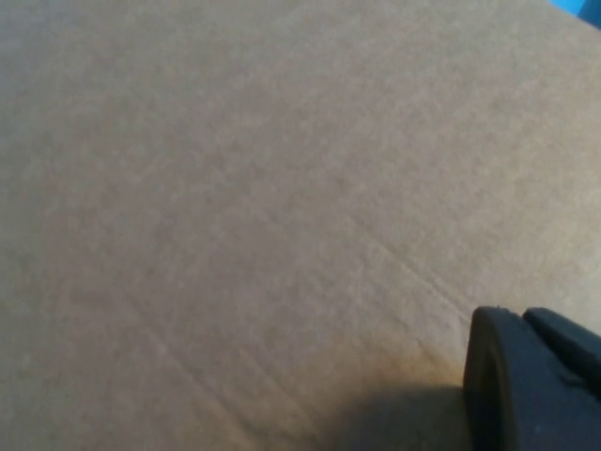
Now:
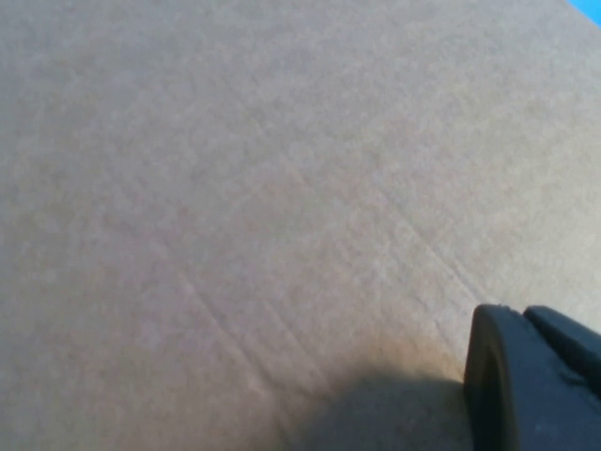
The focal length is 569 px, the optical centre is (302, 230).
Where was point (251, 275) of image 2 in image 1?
[223, 325]
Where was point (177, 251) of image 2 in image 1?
[147, 313]
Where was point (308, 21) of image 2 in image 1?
[259, 58]
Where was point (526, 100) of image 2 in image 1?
[489, 96]
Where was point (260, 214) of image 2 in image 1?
[228, 261]
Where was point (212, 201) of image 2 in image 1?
[179, 256]
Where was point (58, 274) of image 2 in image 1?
[32, 357]
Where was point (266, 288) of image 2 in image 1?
[240, 336]
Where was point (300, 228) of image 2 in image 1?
[269, 268]
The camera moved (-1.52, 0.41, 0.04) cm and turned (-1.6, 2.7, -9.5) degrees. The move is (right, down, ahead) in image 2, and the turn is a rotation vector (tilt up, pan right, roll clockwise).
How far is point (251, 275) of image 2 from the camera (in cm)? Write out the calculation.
Same point in image 1: (223, 325)
Lens distortion: small
Corrected for the turn = (223, 325) rotated by (1.6, -2.7, 9.5) degrees = (183, 293)
Shift in x = 183 - 251 = -68 px
Pixels from centre = 183 - 302 = -119 px
Depth = (focal length · move right - pixels from centre · move ahead) / shift = (569 · (-1.52) - (-119) · 0.04) / (-68) = (-864.88 - (-4.76)) / (-68) = -860.12 / (-68) = 12.6 cm
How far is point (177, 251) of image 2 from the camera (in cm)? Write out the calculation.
Same point in image 1: (147, 313)
Lens distortion: small
Corrected for the turn = (147, 313) rotated by (1.6, -2.7, 9.5) degrees = (108, 269)
Shift in x = 108 - 177 = -69 px
Pixels from centre = 108 - 302 = -194 px
Depth = (focal length · move right - pixels from centre · move ahead) / shift = (569 · (-1.52) - (-194) · 0.04) / (-69) = (-864.88 - (-7.76)) / (-69) = -857.12 / (-69) = 12.4 cm
